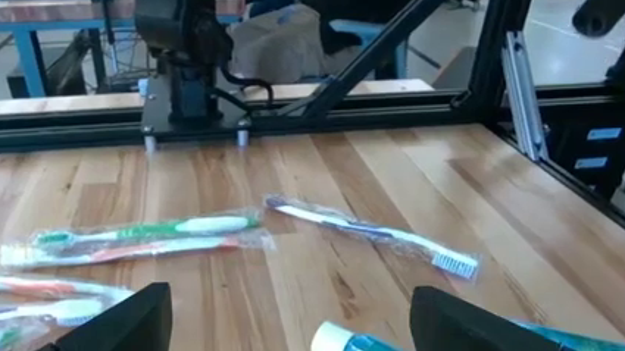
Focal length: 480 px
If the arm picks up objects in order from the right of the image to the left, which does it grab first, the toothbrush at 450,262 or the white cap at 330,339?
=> The toothbrush.
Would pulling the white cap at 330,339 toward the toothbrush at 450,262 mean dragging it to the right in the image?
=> Yes.
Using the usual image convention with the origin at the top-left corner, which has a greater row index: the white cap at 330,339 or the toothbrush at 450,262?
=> The white cap.
